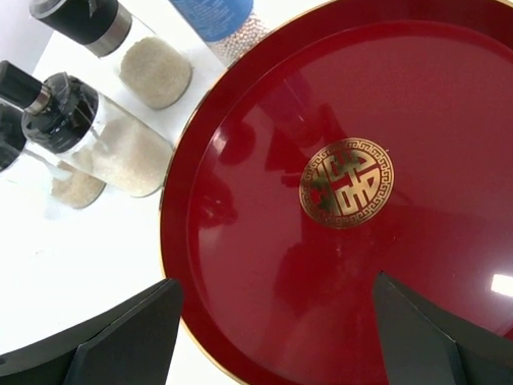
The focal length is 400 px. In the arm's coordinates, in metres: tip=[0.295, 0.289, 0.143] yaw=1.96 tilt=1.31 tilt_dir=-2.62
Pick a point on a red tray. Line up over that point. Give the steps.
Red tray: pixel (415, 133)
Going straight down, the gripper lands at: (368, 333)
Error right in the image ≈ 0.047 m
Error up in the image ≈ 0.130 m
Image right, in the arm's axes = (cos(yaw), sin(yaw)) = (cos(1.96), sin(1.96)) = (-0.379, 0.925)
Image up, in the arm's axes = (-sin(yaw), cos(yaw)) = (-0.925, -0.379)
Move = error right * image right + error up * image up = 0.047 * (-0.379, 0.925) + 0.130 * (-0.925, -0.379) = (-0.138, -0.006) m
Goal = tip + move = (0.295, 0.289) + (-0.138, -0.006) = (0.157, 0.283) m
Distance to move = sqrt((-0.138)^2 + (-0.006)^2) = 0.138 m
Lined up already (within 0.02 m)? 0.138 >= 0.02, so no
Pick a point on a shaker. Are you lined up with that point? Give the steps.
Shaker: pixel (86, 13)
Going straight down, the gripper lands at: (368, 333)
Error right in the image ≈ -0.167 m
Error up in the image ≈ 0.240 m
Image right, in the arm's axes = (cos(yaw), sin(yaw)) = (cos(1.96), sin(1.96)) = (-0.379, 0.925)
Image up, in the arm's axes = (-sin(yaw), cos(yaw)) = (-0.925, -0.379)
Move = error right * image right + error up * image up = -0.167 * (-0.379, 0.925) + 0.240 * (-0.925, -0.379) = (-0.159, -0.245) m
Goal = tip + move = (0.295, 0.289) + (-0.159, -0.245) = (0.136, 0.044) m
Distance to move = sqrt((-0.159)^2 + (-0.245)^2) = 0.292 m
Lined up (within 0.02 m)? 0.292 >= 0.02, so no
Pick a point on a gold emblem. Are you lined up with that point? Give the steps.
Gold emblem: pixel (347, 178)
Going straight down, the gripper lands at: (368, 333)
Error right in the image ≈ -0.004 m
Error up in the image ≈ 0.109 m
Image right, in the arm's axes = (cos(yaw), sin(yaw)) = (cos(1.96), sin(1.96)) = (-0.379, 0.925)
Image up, in the arm's axes = (-sin(yaw), cos(yaw)) = (-0.925, -0.379)
Move = error right * image right + error up * image up = -0.004 * (-0.379, 0.925) + 0.109 * (-0.925, -0.379) = (-0.099, -0.045) m
Goal = tip + move = (0.295, 0.289) + (-0.099, -0.045) = (0.196, 0.244) m
Distance to move = sqrt((-0.099)^2 + (-0.045)^2) = 0.109 m
Lined up (within 0.02 m)? 0.109 >= 0.02, so no
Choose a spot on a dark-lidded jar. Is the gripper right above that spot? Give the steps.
Dark-lidded jar: pixel (69, 118)
Going straight down, the gripper lands at: (368, 333)
Error right in the image ≈ -0.179 m
Error up in the image ≈ 0.153 m
Image right, in the arm's axes = (cos(yaw), sin(yaw)) = (cos(1.96), sin(1.96)) = (-0.379, 0.925)
Image up, in the arm's axes = (-sin(yaw), cos(yaw)) = (-0.925, -0.379)
Move = error right * image right + error up * image up = -0.179 * (-0.379, 0.925) + 0.153 * (-0.925, -0.379) = (-0.074, -0.224) m
Goal = tip + move = (0.295, 0.289) + (-0.074, -0.224) = (0.221, 0.065) m
Distance to move = sqrt((-0.074)^2 + (-0.224)^2) = 0.236 m
Lined up (within 0.02 m)? 0.236 >= 0.02, so no
